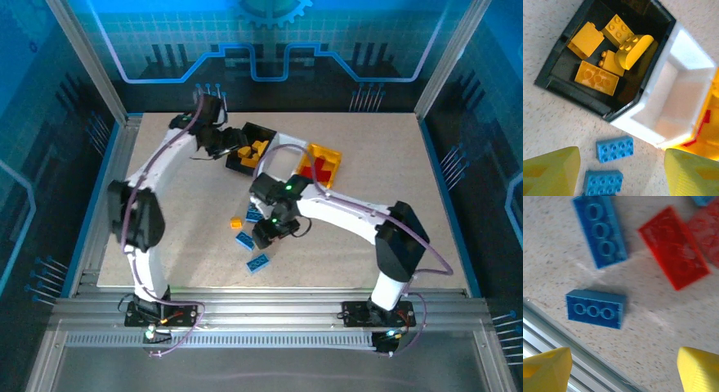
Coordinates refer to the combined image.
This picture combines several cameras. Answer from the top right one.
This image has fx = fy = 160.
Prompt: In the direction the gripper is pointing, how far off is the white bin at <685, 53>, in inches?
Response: 9.1

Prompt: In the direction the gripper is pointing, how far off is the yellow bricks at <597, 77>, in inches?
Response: 6.3

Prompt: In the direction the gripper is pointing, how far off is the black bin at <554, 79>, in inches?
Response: 4.5

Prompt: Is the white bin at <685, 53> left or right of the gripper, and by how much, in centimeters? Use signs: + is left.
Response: -11.5

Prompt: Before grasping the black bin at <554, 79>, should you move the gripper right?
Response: Nope

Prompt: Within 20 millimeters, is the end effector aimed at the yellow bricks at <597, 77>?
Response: Nope

